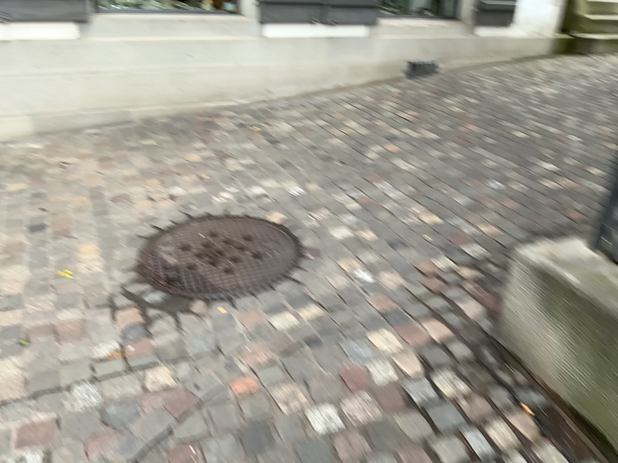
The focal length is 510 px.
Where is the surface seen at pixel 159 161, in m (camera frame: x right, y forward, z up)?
(-0.95, 3.37, 0.46)

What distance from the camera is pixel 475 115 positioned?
4266 mm

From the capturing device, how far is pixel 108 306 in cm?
202

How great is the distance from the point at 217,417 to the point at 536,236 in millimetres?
1757

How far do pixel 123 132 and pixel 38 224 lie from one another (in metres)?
1.45

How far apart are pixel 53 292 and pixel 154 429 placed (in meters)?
0.89

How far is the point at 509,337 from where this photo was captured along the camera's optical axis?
6.11ft

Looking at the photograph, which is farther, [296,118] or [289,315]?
[296,118]

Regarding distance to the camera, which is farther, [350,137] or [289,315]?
[350,137]

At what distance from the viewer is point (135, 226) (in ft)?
8.54

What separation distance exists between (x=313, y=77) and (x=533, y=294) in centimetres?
354

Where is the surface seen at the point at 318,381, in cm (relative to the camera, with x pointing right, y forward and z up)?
(5, 171, -50)

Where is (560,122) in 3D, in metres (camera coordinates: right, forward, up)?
(2.01, 4.03, 0.85)

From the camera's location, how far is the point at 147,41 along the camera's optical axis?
12.9 ft

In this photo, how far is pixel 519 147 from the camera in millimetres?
3625

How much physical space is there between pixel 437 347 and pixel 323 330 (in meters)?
0.42

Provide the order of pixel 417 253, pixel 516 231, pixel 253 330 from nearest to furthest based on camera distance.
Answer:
1. pixel 253 330
2. pixel 417 253
3. pixel 516 231

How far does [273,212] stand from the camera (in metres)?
2.77

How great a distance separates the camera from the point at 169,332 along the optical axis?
1.89 metres

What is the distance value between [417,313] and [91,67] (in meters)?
3.10

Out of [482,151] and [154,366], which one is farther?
[482,151]

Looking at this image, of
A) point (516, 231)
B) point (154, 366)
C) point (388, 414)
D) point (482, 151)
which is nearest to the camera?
point (388, 414)

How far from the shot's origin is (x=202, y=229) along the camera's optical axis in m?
2.60
